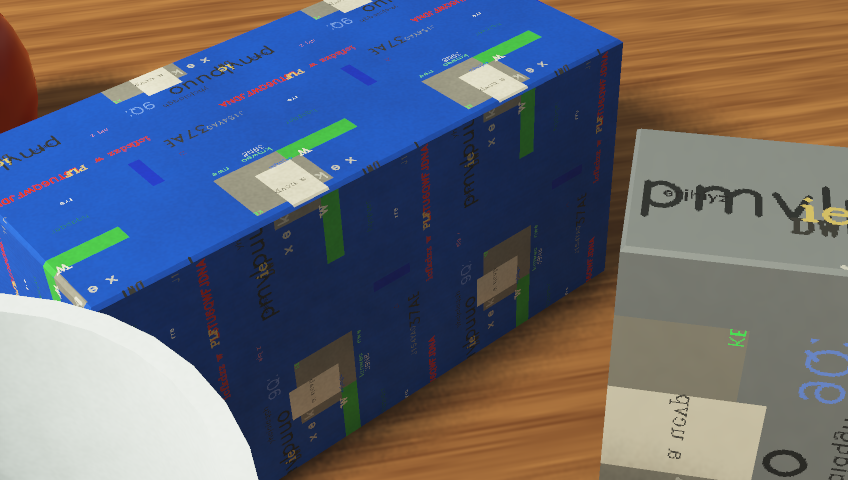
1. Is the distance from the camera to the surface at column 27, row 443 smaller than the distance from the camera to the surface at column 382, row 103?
yes
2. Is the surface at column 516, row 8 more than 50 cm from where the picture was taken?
no
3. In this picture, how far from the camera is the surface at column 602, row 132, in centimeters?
28.7
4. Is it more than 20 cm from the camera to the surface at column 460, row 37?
yes
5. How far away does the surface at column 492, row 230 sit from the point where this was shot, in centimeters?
27.6
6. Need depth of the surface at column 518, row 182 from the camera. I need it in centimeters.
27.4
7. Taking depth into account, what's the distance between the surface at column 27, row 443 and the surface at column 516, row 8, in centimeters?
17.1
